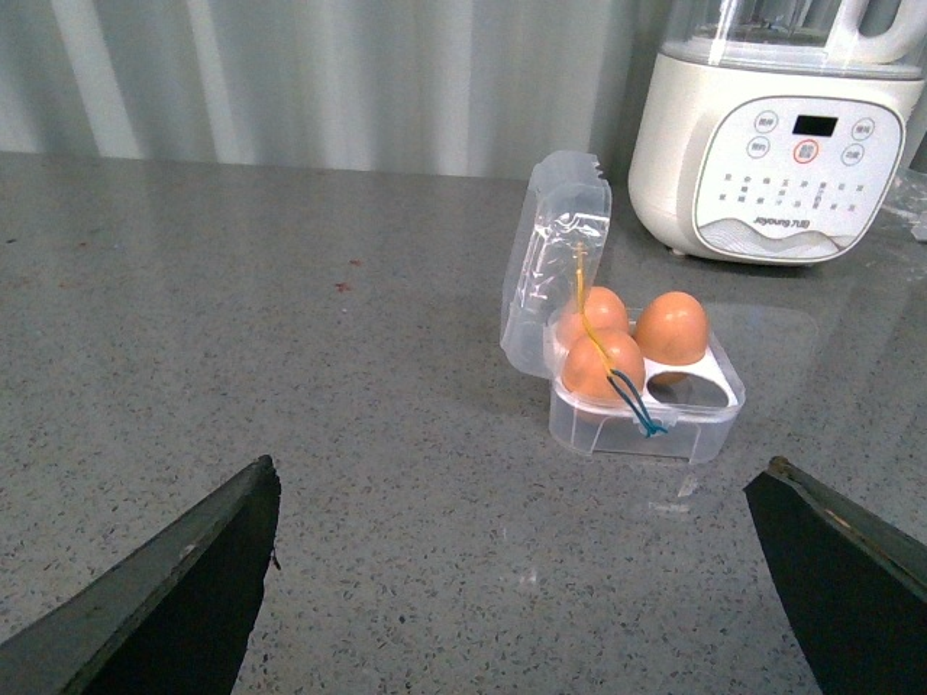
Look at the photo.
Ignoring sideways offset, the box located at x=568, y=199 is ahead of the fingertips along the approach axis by 177 mm.
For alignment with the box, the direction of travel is right.
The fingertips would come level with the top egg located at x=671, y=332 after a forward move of 210 mm.
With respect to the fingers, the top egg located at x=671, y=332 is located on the right.
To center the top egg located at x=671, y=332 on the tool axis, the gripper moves 109 mm to the right and 81 mm down.
